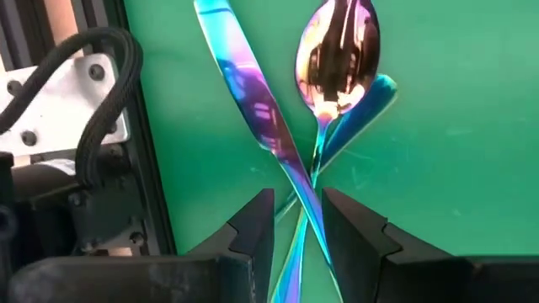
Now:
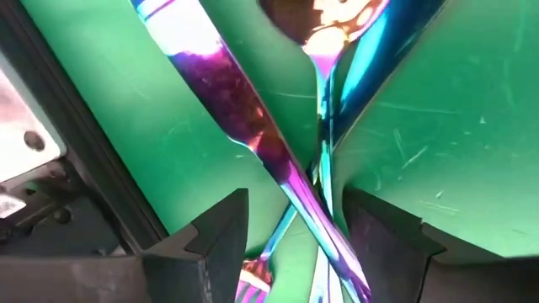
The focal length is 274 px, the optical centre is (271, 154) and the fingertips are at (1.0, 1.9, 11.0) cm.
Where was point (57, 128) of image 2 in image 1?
[129, 121]
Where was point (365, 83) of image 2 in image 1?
[341, 138]
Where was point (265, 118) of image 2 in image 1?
[288, 136]
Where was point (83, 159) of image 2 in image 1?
[137, 147]
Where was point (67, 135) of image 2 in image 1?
[133, 127]
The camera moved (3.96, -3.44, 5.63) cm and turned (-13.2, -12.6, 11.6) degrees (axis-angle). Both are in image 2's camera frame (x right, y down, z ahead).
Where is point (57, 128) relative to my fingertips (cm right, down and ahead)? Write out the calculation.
Same point in image 1: (129, 121)
Lens distortion: small
With the camera's turn undone = (129, 121) rotated by (13.2, 12.6, -11.6) degrees = (185, 83)
Shift in x = 185 − 57 = 128 px
Pixels from centre = 185 − 271 = -86 px
Depth = (focal length × move right − pixels from centre × move ahead) / shift = (274 × 3.96 − (-86) × 5.63) / 128 = (1085.04 − (-484.18)) / 128 = 1569.22 / 128 = 12.3 cm
Right of the camera = (x − centre x) × depth / focal length = (57 − 271) × 12.3 / 274 = -9.6 cm
Down from the camera = (y − centre y) × depth / focal length = (128 − 154) × 12.3 / 274 = -1.2 cm
Offset = (right, down, depth) − fingertips = (-9.6, -1.2, 12.3) − (1.0, 1.9, 11.0) = (-10.6, -3.1, 1.3) cm
Between the fingers? no
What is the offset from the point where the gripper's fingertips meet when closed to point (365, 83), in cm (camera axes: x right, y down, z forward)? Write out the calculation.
Same point in image 1: (341, 138)
Lens distortion: small
With the camera's turn undone = (341, 138) rotated by (13.2, 12.6, -11.6) degrees = (403, 46)
Shift in x = 403 − 365 = 38 px
Pixels from centre = 403 − 271 = 132 px
Depth = (focal length × move right − pixels from centre × move ahead) / shift = (274 × 3.96 − 132 × 5.63) / 38 = (1085.04 − 743.16) / 38 = 341.88 / 38 = 9.0 cm
Right of the camera = (x − centre x) × depth / focal length = (365 − 271) × 9.0 / 274 = 3.1 cm
Down from the camera = (y − centre y) × depth / focal length = (83 − 154) × 9.0 / 274 = -2.3 cm
Offset = (right, down, depth) − fingertips = (3.1, -2.3, 9.0) − (1.0, 1.9, 11.0) = (2.1, -4.2, -2.0) cm
Between the fingers? no
